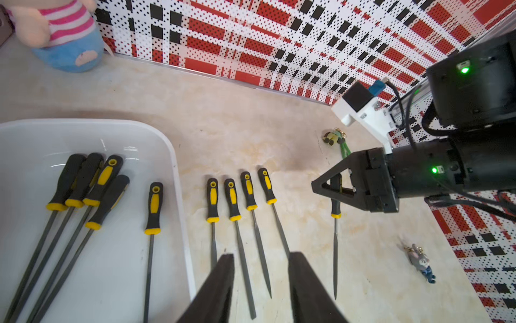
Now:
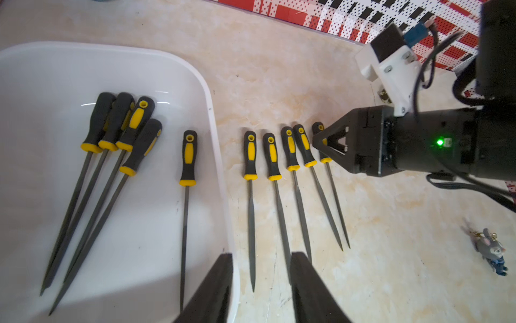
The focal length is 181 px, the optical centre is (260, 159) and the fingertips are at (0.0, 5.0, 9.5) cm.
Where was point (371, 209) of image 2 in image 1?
[321, 237]
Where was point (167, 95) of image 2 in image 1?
[136, 152]
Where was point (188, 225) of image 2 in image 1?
[152, 273]
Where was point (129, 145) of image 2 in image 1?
[96, 200]
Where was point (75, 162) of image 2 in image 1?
[37, 222]
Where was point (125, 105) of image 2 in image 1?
[95, 164]
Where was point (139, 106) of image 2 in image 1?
[108, 164]
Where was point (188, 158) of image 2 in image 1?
[154, 207]
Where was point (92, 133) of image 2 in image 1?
[60, 192]
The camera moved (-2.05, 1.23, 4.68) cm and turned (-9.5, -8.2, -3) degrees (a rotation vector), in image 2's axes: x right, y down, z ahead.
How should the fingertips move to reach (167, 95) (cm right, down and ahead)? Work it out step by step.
Match in image 1: (136, 152)
Lens distortion: small, but non-square pixels can throw off triangulation
Depth by eye ≈ 22.7 cm
Right of the camera ≈ -11.7 cm
Down from the camera ≈ -7.5 cm
Offset = (right, down, depth) - fingertips = (-11.7, -7.5, 22.7) - (0.0, 5.0, 9.5) = (-11.7, -12.5, 13.2) cm
Between the fingers? no
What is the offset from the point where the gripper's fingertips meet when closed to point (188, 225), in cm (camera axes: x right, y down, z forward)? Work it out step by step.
Match in image 1: (152, 273)
Lens distortion: small
Corrected for the turn = (152, 273) rotated by (9.5, 8.2, 3) degrees = (187, 225)
Disparity in x = 187 - 188 = -1 px, too small to triangulate
Depth by eye ≈ 19.8 cm
Right of the camera ≈ -7.9 cm
Down from the camera ≈ 6.8 cm
Offset = (right, down, depth) - fingertips = (-7.9, 6.8, 19.8) - (0.0, 5.0, 9.5) = (-7.9, 1.8, 10.3) cm
Between the fingers? no
